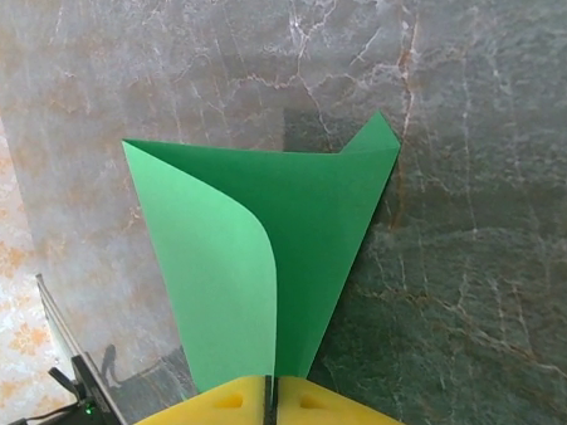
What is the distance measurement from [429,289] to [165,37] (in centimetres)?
12.6

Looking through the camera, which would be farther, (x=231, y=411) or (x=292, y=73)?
(x=292, y=73)

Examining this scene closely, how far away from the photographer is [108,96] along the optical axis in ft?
0.774

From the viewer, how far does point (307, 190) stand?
0.343 feet

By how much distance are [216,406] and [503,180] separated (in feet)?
0.196

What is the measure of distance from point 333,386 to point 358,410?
6.9 centimetres

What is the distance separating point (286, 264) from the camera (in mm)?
105

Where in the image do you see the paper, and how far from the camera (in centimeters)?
[314,234], 10.5 centimeters

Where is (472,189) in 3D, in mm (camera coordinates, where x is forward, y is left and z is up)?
(88, -34, 4)

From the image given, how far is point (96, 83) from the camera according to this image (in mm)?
247

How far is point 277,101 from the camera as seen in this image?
0.128 m

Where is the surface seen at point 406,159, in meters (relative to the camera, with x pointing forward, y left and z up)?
(0.098, -0.024, 0.011)

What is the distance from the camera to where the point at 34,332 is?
0.749 meters

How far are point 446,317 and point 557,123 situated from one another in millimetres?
45

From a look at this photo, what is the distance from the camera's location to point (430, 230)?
98 millimetres

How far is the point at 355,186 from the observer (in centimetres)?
10.4

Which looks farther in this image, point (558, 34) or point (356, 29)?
point (356, 29)

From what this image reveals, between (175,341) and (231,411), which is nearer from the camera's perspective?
(231,411)
